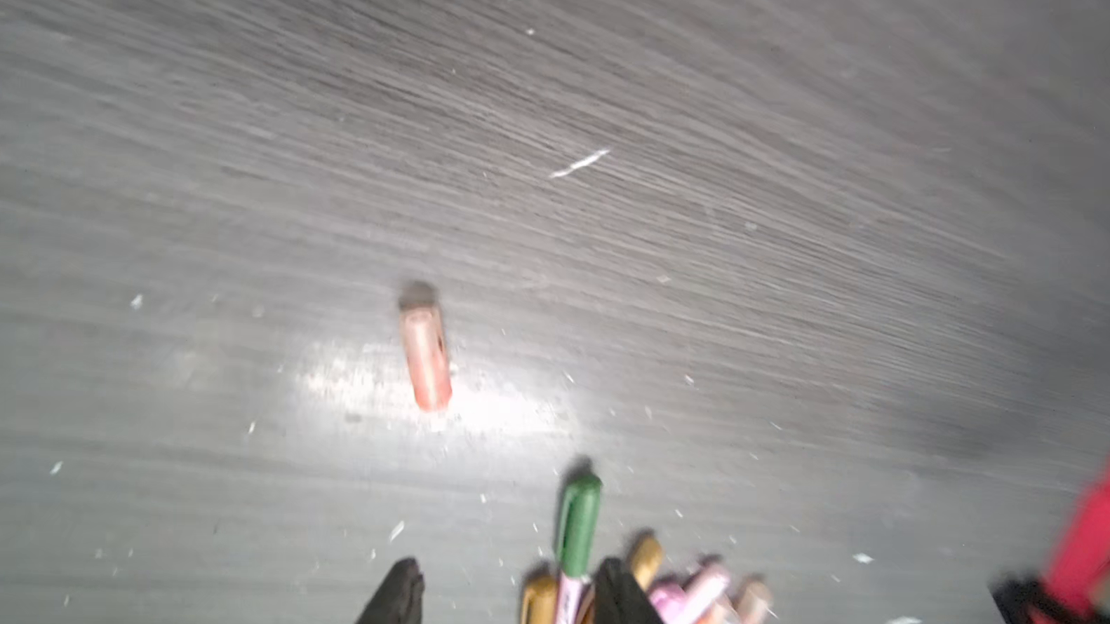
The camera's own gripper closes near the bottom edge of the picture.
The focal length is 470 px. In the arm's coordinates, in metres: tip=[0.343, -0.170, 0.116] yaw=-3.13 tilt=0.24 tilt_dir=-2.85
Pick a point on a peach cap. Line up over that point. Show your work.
Peach cap: pixel (426, 357)
Where the gripper would land: (441, 362)
Error right in the image ≈ -0.006 m
Error up in the image ≈ 0.003 m
Image right, in the arm's axes = (cos(yaw), sin(yaw)) = (cos(-3.13), sin(-3.13)) = (-1.000, -0.012)
Image up, in the arm's axes = (-sin(yaw), cos(yaw)) = (0.012, -1.000)
Move = error right × image right + error up × image up = -0.006 × (-1.000, -0.012) + 0.003 × (0.012, -1.000) = (0.006, -0.003) m
Goal = tip + move = (0.343, -0.170) + (0.006, -0.003) = (0.349, -0.173) m
Distance to move = √(0.006² + (-0.003)²) = 0.007 m
Lined up already (within 0.02 m)? 0.007 < 0.02, so yes
